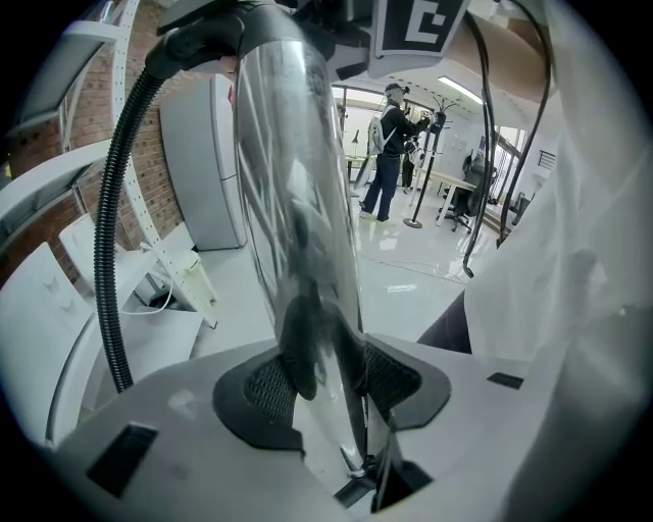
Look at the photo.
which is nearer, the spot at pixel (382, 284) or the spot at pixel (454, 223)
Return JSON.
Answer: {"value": "spot at pixel (382, 284)"}
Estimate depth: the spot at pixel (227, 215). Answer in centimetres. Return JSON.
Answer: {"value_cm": 117.9}
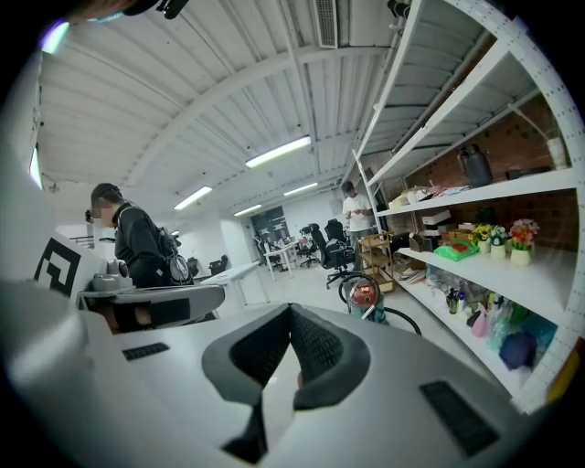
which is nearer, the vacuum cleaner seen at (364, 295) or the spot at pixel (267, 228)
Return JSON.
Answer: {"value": "vacuum cleaner seen at (364, 295)"}
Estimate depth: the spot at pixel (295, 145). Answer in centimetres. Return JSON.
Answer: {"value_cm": 208.4}
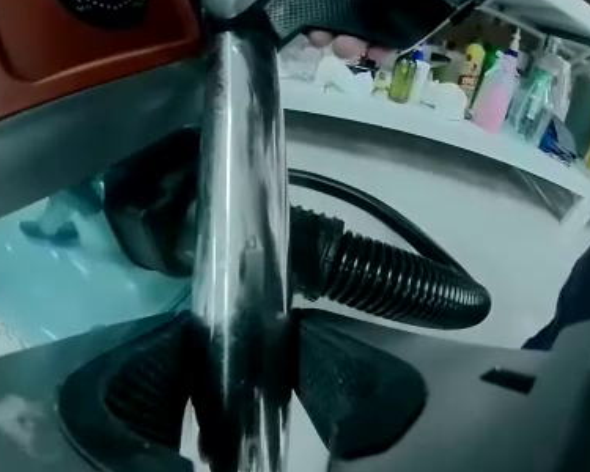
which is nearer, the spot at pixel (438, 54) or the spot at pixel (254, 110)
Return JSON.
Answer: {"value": "spot at pixel (254, 110)"}
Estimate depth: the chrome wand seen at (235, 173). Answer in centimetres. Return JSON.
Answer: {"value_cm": 8.8}
